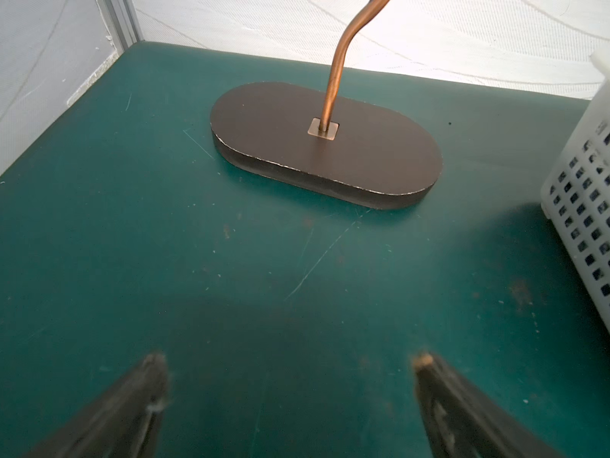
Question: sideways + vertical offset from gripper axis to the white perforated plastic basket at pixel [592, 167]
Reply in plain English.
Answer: Slide 20.4 cm to the right and 4.1 cm up.

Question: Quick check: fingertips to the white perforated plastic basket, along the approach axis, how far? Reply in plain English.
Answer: Something like 10.9 cm.

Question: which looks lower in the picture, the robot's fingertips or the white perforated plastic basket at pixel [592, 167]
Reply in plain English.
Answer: In the picture, the robot's fingertips appear lower than the white perforated plastic basket at pixel [592, 167].

